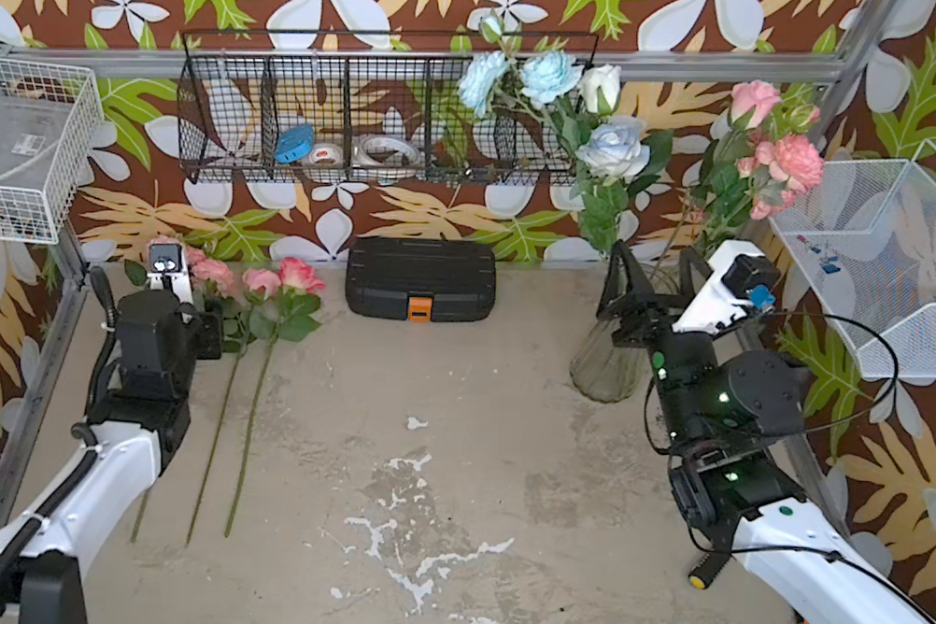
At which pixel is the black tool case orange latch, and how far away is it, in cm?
(419, 280), 115.0 cm
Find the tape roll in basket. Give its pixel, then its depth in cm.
(383, 148), 99.8 cm
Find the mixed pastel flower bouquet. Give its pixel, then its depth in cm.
(611, 152), 78.7 cm
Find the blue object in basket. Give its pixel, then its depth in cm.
(294, 144), 96.4 cm
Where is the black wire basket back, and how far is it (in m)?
(285, 106), 0.991 m
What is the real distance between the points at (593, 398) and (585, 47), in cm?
50.4
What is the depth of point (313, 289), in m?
1.175
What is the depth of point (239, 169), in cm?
110.8
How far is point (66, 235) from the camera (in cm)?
120.8
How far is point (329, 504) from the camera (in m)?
0.950
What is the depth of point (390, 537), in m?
0.919
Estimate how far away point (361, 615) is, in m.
0.858
